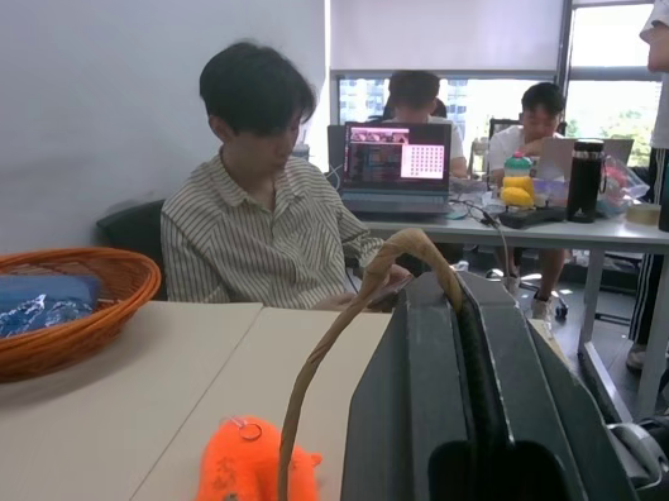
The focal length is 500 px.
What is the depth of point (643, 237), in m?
1.17
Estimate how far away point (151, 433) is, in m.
0.46
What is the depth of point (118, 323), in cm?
59.0
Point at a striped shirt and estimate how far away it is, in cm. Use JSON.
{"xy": [233, 251], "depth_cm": 93.2}
